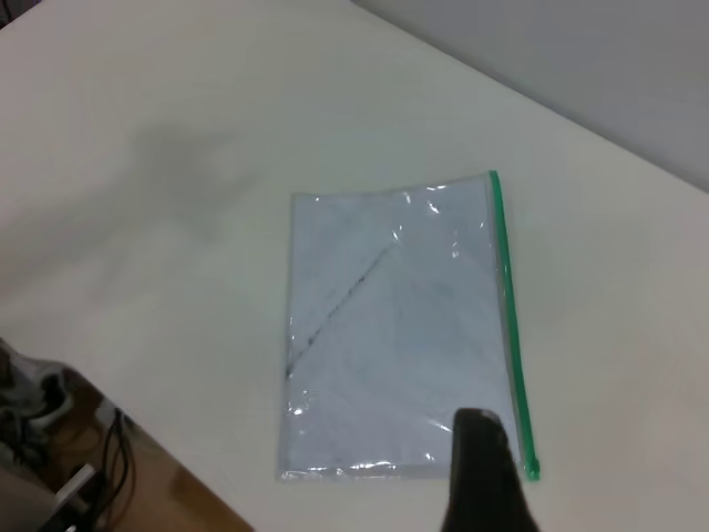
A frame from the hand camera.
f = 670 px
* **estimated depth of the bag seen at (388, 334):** 68.2 cm
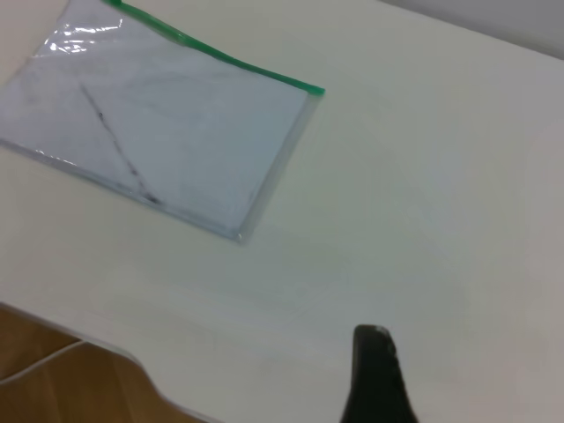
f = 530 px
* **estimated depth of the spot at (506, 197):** 59.0 cm
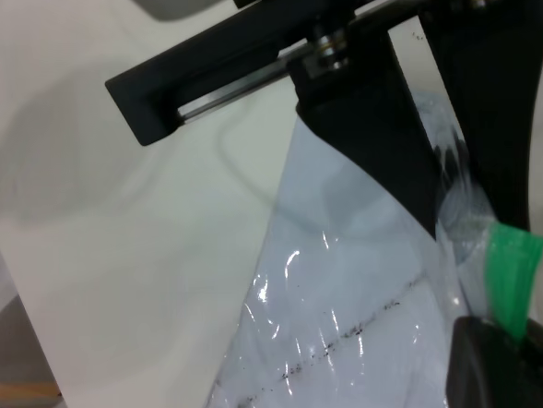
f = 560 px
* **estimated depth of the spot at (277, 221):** 31.5 cm
